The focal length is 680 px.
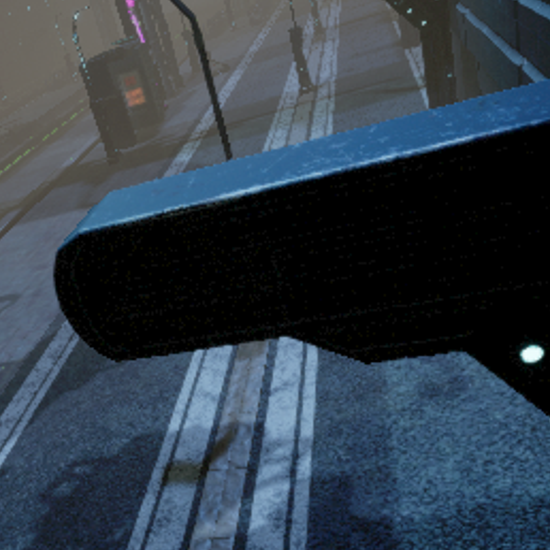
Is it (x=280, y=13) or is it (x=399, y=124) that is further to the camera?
(x=280, y=13)

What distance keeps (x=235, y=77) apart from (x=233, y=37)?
64.5ft

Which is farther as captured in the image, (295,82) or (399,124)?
(295,82)

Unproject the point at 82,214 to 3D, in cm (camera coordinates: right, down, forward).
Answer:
(-654, -198, 2245)

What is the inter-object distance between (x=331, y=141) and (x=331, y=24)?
4513 centimetres

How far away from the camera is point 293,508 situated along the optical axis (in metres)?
8.10

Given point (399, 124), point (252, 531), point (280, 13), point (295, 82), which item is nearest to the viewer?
point (399, 124)

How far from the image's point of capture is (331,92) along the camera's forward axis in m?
28.4

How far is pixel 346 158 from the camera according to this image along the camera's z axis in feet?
9.88

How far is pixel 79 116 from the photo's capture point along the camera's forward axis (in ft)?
167

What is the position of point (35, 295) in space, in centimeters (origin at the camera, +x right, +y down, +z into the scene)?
(-618, 53, 1674)

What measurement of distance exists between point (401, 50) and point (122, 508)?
27357mm

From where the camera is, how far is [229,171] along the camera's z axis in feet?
10.9

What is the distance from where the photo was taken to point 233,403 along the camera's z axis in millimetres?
10357

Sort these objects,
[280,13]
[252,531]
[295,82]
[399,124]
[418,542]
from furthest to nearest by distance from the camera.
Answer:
[280,13] > [295,82] > [252,531] > [418,542] > [399,124]

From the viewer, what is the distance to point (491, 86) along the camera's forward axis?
1593 cm

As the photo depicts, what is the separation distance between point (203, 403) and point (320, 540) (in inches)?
140

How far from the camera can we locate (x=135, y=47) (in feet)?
105

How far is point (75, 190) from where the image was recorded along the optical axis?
25663 mm

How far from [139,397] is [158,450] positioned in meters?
1.66

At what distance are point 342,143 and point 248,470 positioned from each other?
656 cm

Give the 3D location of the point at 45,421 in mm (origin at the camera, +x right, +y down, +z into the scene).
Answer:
(-3987, 2531, 11101)
